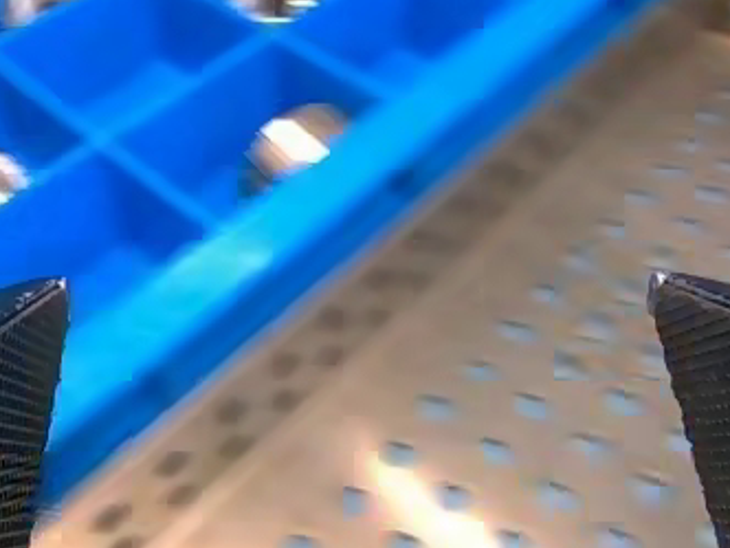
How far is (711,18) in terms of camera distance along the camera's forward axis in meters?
0.299

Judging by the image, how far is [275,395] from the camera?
0.610ft

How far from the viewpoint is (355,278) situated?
186 millimetres

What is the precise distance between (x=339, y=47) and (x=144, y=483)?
14.7 centimetres

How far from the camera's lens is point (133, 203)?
0.688ft

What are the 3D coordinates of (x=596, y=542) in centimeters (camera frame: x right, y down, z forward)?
(4.9, 5.7, 19.7)

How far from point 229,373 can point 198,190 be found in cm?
8.4

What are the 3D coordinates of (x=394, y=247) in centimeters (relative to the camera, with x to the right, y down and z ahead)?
(0.6, -0.6, 19.4)

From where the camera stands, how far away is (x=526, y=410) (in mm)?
215

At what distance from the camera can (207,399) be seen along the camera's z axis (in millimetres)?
163

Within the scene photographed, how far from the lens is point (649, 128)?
27.6 cm

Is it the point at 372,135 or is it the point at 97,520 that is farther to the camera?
the point at 372,135

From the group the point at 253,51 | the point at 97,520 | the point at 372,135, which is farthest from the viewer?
the point at 253,51

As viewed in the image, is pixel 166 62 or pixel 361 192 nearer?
pixel 361 192

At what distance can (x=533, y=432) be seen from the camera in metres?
0.211

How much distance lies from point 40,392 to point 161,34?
0.651ft

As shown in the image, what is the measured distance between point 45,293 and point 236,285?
69mm

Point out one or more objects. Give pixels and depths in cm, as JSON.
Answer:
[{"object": "blue tray", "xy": [187, 258], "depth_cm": 16.5}]
